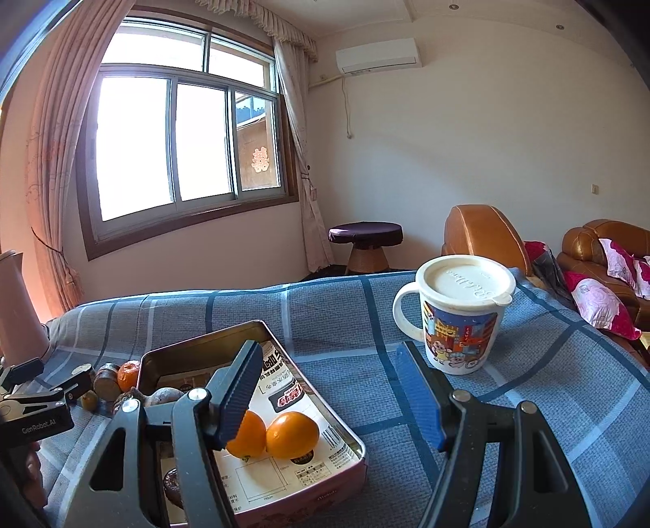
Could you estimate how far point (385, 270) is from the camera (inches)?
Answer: roughly 81.5 in
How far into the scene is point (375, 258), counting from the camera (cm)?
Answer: roughly 198.8 cm
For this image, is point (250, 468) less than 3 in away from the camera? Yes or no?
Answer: no
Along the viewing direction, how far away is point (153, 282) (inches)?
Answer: roughly 43.4 in
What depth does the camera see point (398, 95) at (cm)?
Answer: roughly 179.0 cm
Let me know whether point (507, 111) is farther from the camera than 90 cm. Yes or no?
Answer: yes
